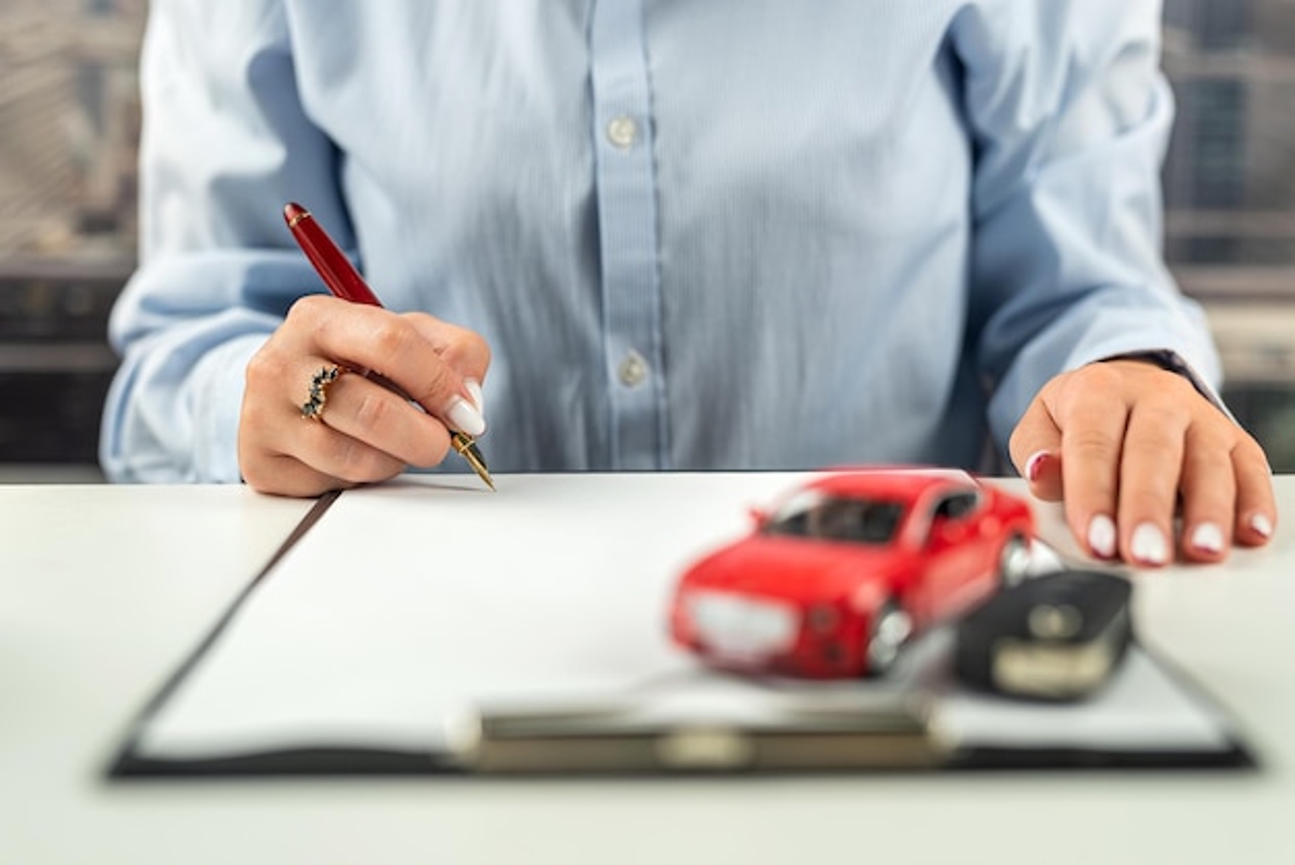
depth at the white paper: 584 millimeters
depth at the red toy car: 537 millimeters
depth at the black key fob: 530 millimeters
depth at the clipboard clip: 511 millimeters
depth at the black clipboard: 513 millimeters
depth at the red pen: 828 millimeters
the point at (886,545) distance from viewpoint: 559 millimeters
depth to the point at (567,702): 529 millimeters
